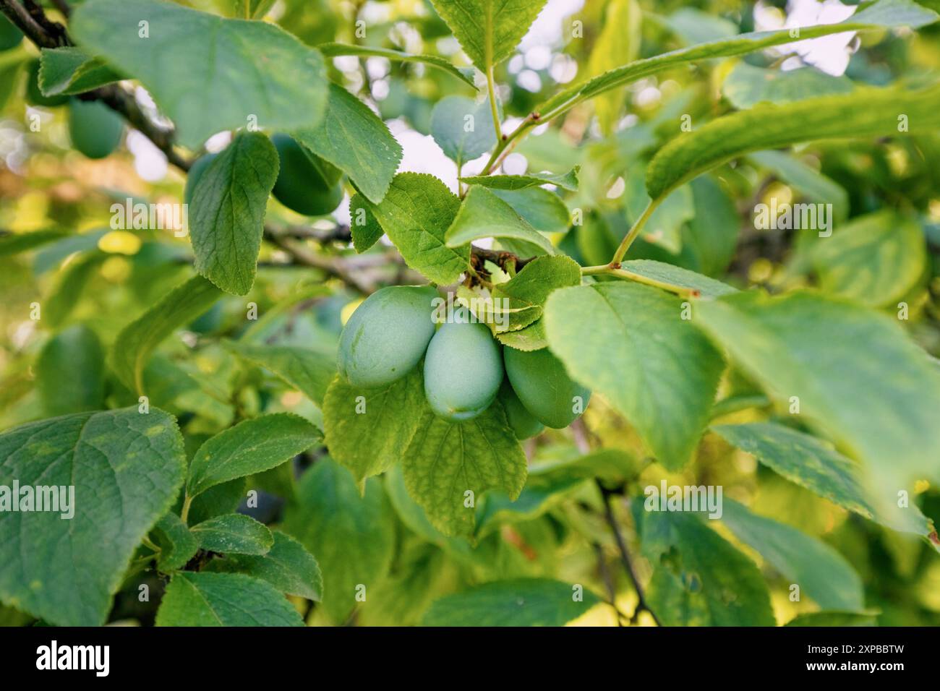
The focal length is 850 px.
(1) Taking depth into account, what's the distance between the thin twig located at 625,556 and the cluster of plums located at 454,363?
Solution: The distance is about 199 millimetres.
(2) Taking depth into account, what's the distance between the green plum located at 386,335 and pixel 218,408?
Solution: The distance is about 186 millimetres.
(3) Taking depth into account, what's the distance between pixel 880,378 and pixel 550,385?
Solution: The distance is about 88 millimetres.
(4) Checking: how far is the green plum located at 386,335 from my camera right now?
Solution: Roughly 251 millimetres from the viewpoint.
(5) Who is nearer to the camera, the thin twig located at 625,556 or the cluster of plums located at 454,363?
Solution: Closer: the cluster of plums
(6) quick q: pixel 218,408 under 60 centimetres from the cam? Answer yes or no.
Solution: Yes
